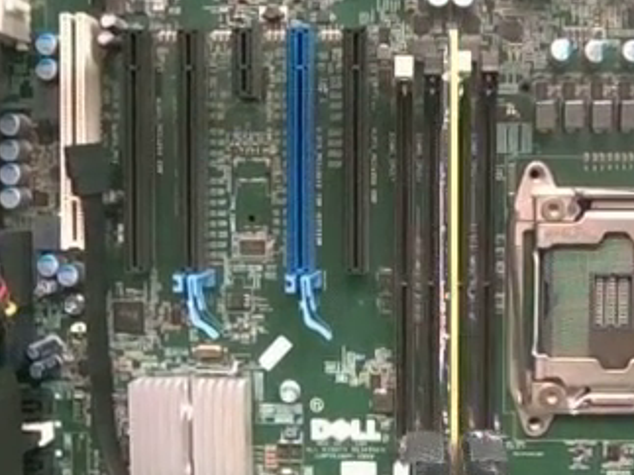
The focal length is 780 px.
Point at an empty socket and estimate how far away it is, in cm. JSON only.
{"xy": [609, 291], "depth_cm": 28.9}
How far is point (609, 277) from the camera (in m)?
0.289
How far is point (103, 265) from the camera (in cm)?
28.5
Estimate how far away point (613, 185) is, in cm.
29.0
